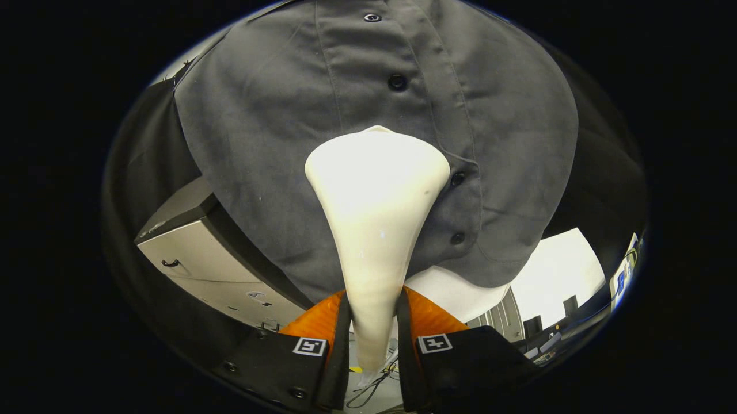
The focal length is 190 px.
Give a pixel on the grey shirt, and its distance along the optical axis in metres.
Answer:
[259,126], 0.124 metres

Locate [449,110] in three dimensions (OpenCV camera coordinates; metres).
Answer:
(0.064, -0.099, 0.123)

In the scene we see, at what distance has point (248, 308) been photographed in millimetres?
364

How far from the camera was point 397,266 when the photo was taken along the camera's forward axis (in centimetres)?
12.2

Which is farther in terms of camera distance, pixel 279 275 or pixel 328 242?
pixel 279 275

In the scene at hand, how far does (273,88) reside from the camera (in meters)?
0.107

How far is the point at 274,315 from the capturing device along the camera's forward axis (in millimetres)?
391

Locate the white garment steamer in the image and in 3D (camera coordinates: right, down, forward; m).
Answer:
(377, 190), at (0.003, -0.019, 0.124)

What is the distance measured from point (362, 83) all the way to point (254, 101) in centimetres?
9.6

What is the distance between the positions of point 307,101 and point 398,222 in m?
0.130

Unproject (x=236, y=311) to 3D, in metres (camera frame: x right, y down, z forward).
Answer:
(-0.436, 0.358, 0.406)

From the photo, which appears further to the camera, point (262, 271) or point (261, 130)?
point (262, 271)

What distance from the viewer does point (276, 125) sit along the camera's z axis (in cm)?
12.6

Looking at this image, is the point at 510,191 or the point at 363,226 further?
the point at 510,191

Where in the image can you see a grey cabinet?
(196, 253)

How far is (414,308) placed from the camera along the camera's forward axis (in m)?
0.103

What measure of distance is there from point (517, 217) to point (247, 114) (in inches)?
12.18

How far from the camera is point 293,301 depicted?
1.006ft

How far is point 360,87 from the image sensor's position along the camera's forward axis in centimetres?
11.4

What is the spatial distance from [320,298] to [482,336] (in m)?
0.226
